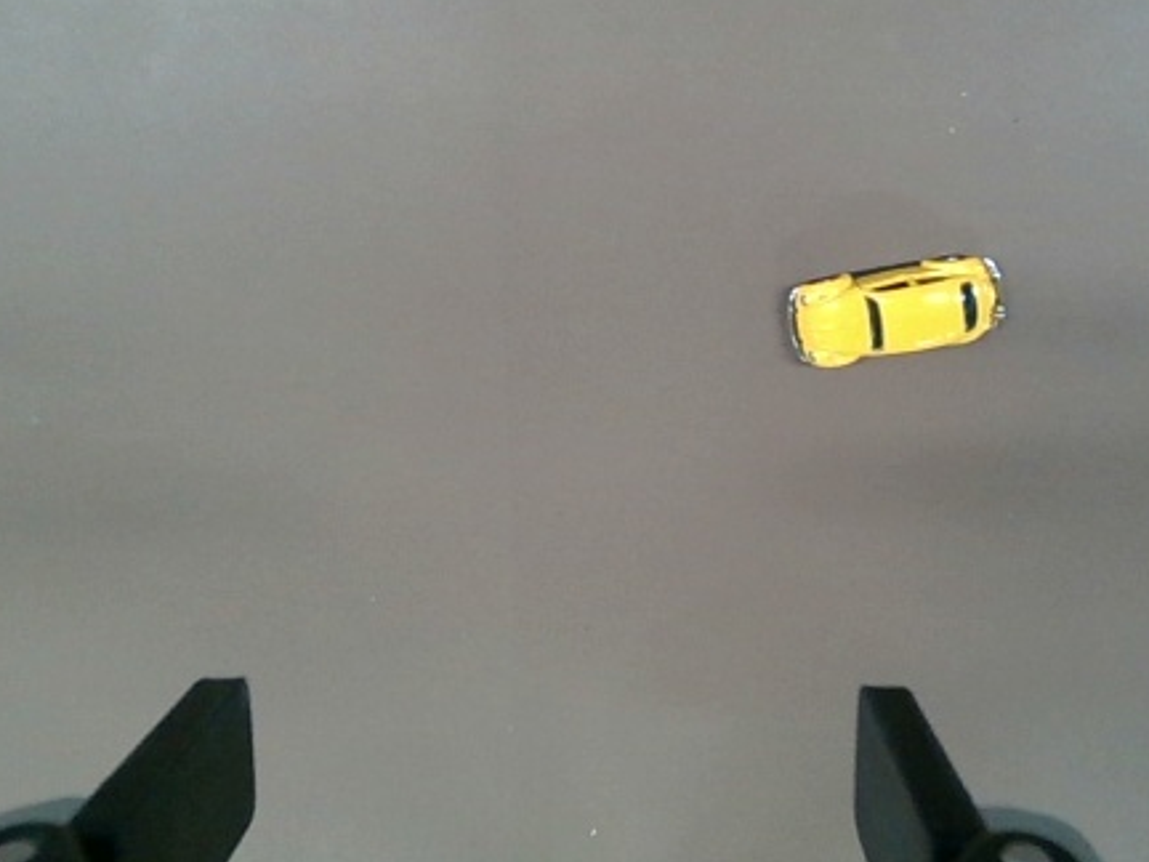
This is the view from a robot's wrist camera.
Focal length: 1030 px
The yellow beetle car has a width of 4.5 cm.
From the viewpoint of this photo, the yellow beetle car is 53.0 cm away.
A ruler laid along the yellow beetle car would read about 11.2 cm.
